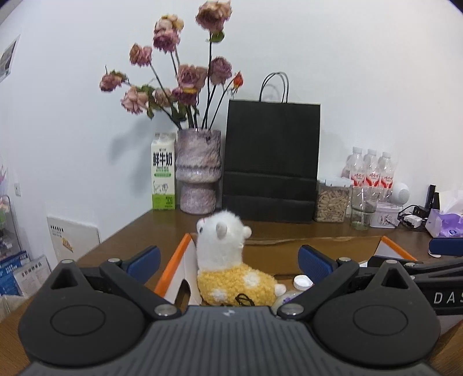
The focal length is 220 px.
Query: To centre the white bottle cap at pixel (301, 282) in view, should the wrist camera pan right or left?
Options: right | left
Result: right
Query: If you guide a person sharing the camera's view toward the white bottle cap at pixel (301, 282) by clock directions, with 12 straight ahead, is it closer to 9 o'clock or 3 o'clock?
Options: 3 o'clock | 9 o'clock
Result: 3 o'clock
